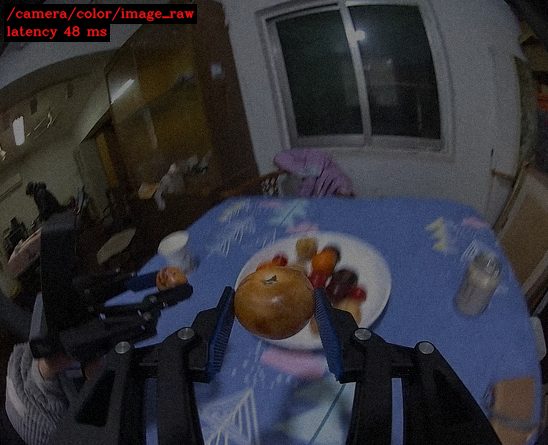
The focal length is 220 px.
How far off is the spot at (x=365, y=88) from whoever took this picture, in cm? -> Approximately 112.5 centimeters
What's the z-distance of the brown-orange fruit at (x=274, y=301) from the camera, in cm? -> Approximately 10.2 centimeters
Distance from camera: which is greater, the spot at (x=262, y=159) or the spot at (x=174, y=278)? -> The spot at (x=262, y=159)
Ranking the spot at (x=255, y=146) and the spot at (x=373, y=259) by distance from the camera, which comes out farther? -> The spot at (x=255, y=146)
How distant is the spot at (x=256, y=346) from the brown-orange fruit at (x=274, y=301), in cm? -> Approximately 23.3 centimeters
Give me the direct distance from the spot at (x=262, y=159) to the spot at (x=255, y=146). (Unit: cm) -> Approximately 12.1 centimeters
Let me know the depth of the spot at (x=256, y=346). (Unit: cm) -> Approximately 28.5 centimeters
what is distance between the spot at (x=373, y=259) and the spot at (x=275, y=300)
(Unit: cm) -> Approximately 31.3 centimeters
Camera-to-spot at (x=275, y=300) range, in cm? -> Approximately 10.2 centimeters
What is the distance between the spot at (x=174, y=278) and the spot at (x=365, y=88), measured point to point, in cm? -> Approximately 146.7 centimeters
